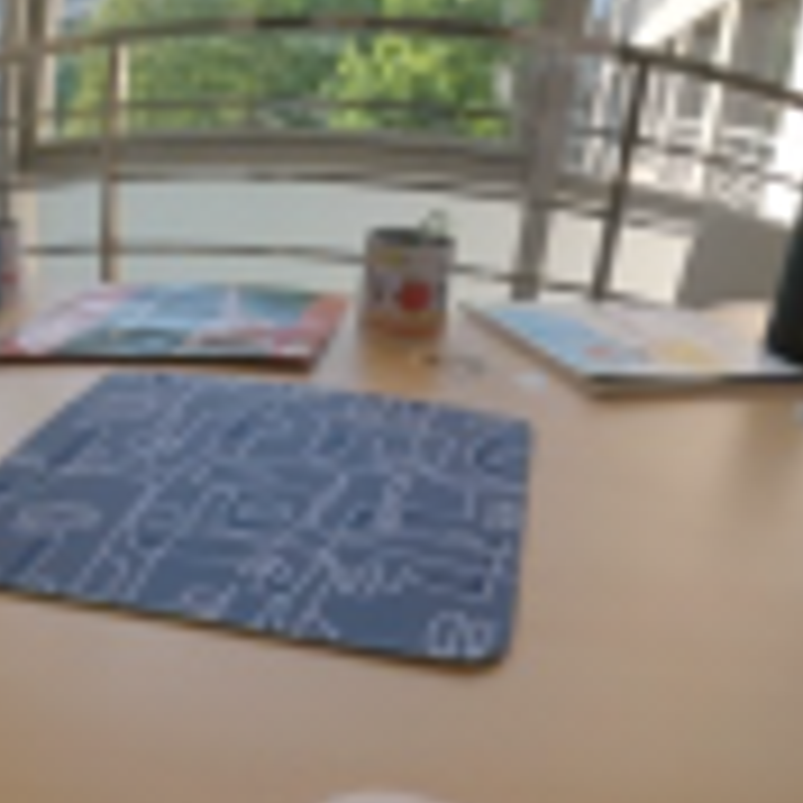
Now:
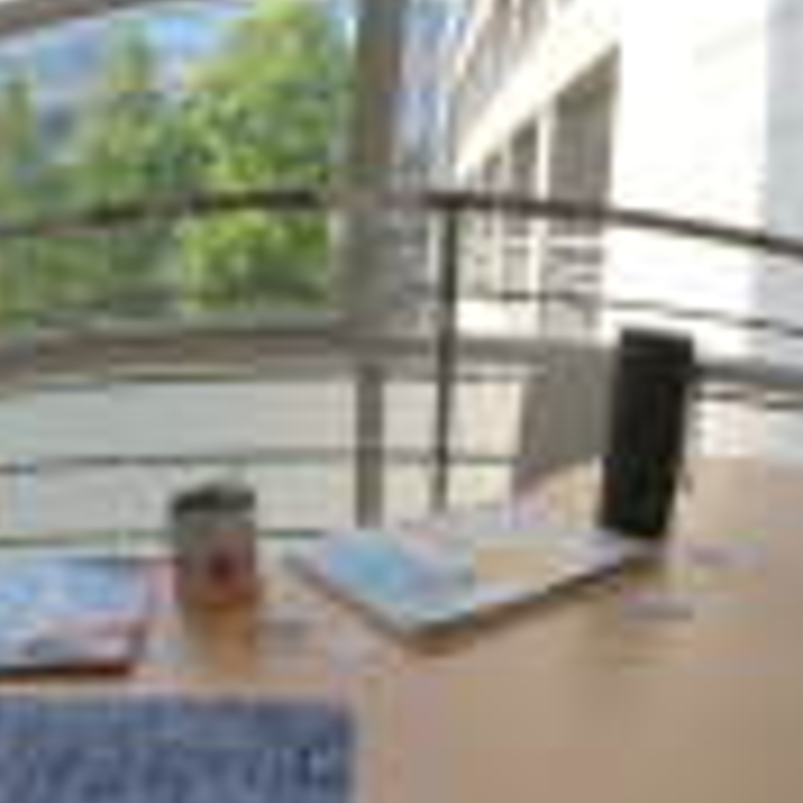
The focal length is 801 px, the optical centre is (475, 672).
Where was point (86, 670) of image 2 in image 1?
[266, 363]
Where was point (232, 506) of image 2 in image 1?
[431, 244]
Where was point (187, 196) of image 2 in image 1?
[365, 16]
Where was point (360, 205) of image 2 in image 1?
[550, 45]
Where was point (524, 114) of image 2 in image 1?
[710, 3]
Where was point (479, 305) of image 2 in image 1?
[653, 161]
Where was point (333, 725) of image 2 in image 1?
[515, 432]
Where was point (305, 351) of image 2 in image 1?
[475, 174]
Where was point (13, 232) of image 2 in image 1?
[186, 29]
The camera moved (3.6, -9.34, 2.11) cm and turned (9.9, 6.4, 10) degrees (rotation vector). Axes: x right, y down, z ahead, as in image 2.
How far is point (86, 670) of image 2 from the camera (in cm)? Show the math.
Same point in image 1: (266, 363)
Lens distortion: too large to triangulate
Depth ≈ 52.6 cm
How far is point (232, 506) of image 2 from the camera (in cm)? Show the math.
Same point in image 1: (431, 244)
Lens distortion: too large to triangulate
Depth ≈ 58.9 cm
